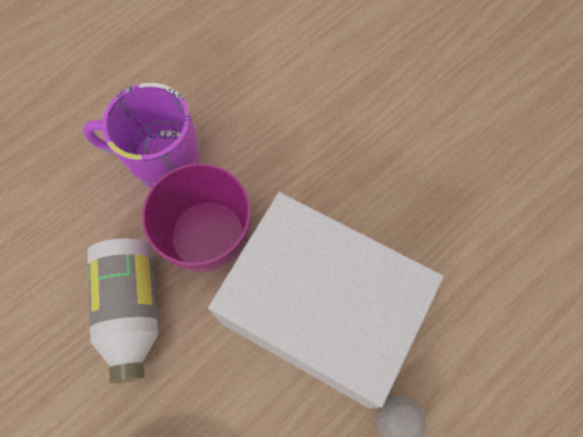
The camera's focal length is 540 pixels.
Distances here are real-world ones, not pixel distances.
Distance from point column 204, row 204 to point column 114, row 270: 120 mm
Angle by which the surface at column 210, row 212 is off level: 0°
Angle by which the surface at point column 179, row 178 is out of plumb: 5°
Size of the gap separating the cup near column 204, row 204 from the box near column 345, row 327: 10 mm
